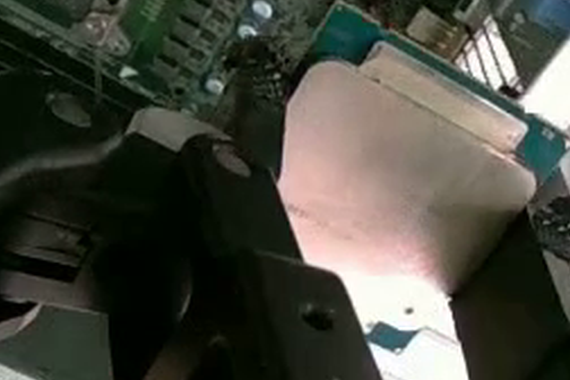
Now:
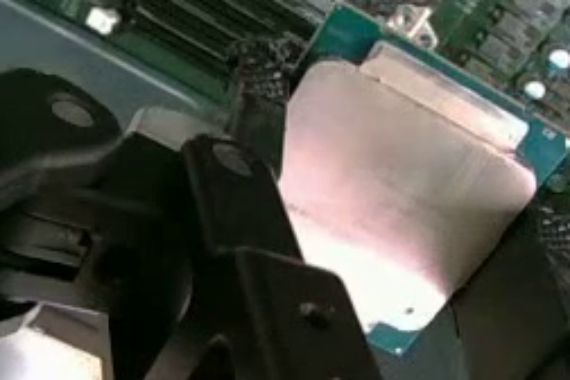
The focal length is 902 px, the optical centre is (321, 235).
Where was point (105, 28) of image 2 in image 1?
out of view
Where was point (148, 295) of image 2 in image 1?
on the gripper
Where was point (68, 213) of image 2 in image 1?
on the gripper
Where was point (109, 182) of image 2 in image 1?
on the gripper
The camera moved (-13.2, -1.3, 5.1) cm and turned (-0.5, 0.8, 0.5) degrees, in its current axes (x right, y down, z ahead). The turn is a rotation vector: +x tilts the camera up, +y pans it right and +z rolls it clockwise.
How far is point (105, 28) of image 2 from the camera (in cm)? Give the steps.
Same point in image 1: out of view, so can't triangulate
Depth by eye ≈ 31.6 cm
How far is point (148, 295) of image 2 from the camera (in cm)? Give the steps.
Same point in image 1: it moves with the camera, so can't triangulate
Depth by eye ≈ 10.5 cm
